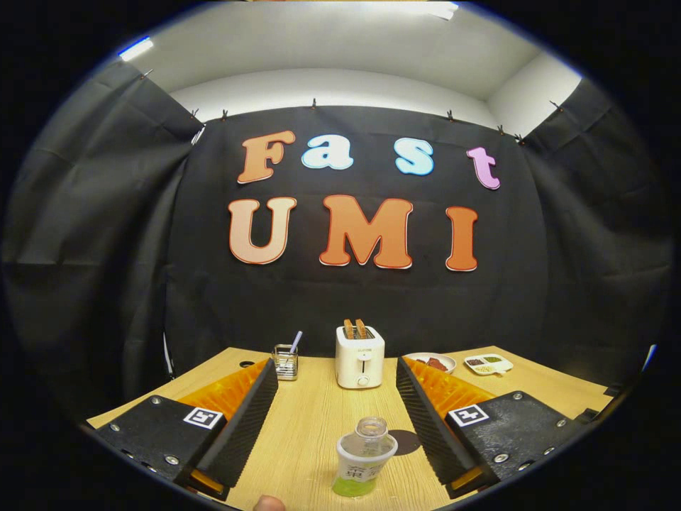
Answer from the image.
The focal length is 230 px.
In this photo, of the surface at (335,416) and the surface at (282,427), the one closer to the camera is the surface at (282,427).
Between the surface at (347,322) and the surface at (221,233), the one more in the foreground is the surface at (347,322).
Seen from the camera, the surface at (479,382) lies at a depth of 20 in.
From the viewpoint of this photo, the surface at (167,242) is 33 in away.
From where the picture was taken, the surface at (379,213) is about 35 in away.
